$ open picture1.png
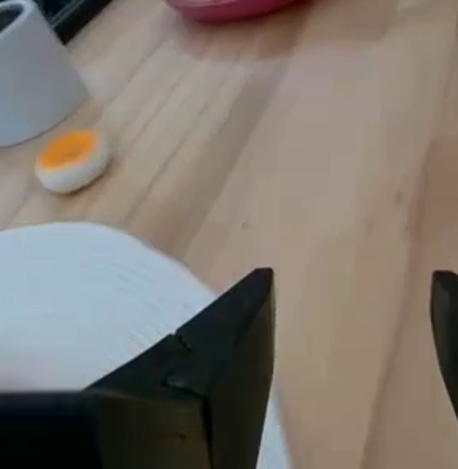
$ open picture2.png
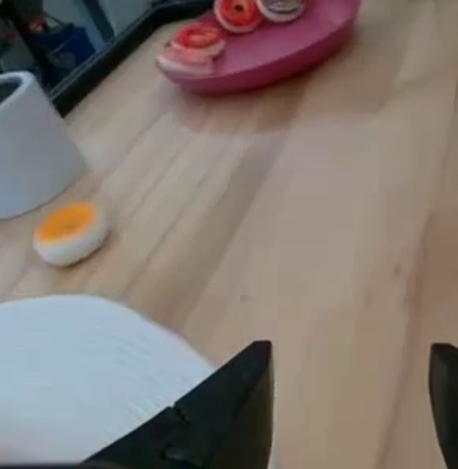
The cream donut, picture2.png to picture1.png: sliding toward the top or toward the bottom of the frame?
toward the top

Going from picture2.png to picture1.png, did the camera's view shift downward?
yes

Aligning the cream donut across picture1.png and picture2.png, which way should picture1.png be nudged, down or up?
down

